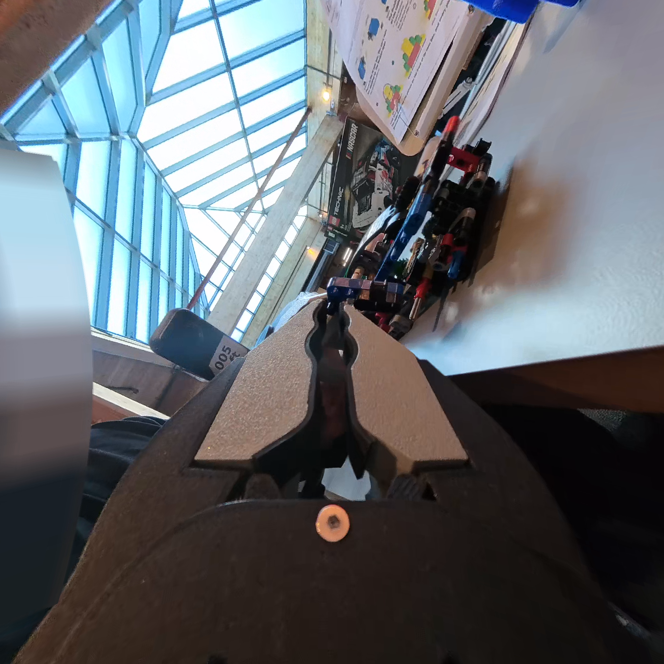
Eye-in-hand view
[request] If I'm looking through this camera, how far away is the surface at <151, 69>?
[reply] 4.786 m.
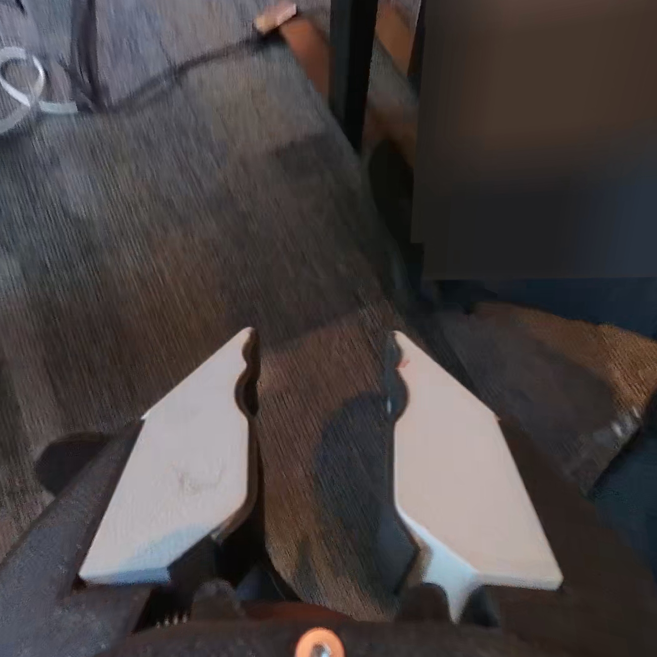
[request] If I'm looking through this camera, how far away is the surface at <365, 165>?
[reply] 0.888 m.
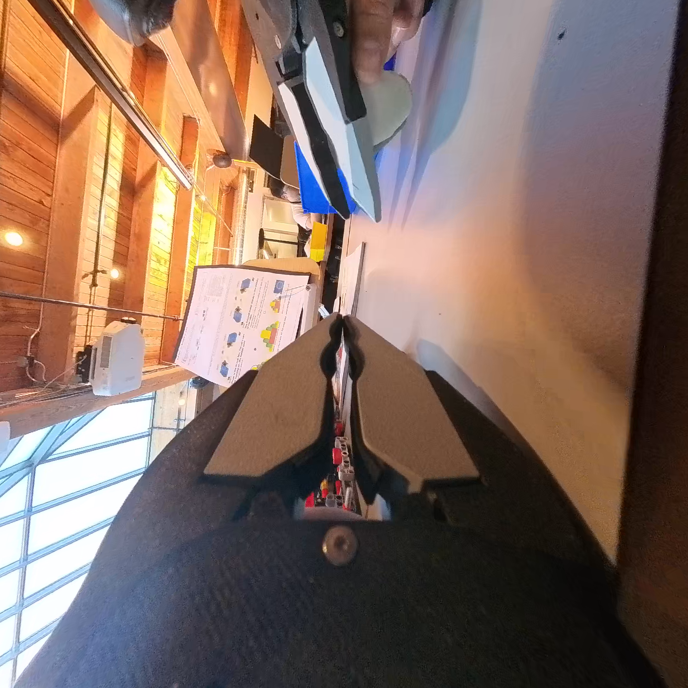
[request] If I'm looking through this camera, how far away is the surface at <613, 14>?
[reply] 0.064 m.
